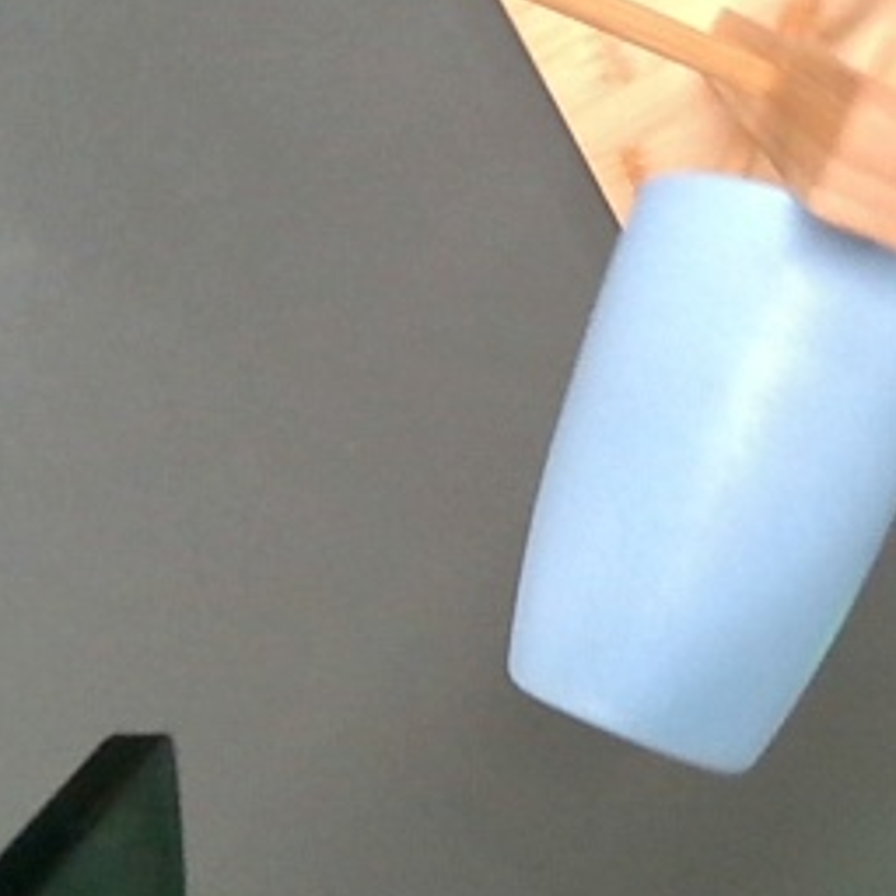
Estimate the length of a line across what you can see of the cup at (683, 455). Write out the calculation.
Physical size ≈ 7.0 cm
Edge pixels: (565, 407), (883, 538)
Size in the image = sqrt((883 - 565)^2 + (538 - 407)^2) = 344 px
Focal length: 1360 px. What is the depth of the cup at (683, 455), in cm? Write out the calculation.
Distance from the camera = focal length * physical size / size in the image = 1360 * 7.0 / 344 = 27.7 cm
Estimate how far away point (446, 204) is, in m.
0.577
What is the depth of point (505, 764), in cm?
64.4
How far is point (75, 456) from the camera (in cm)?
60.1
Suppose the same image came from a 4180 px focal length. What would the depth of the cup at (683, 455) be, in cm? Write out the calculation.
Distance from the camera = focal length * physical size / size in the image = 4180 * 7.0 / 344 = 85.1 cm
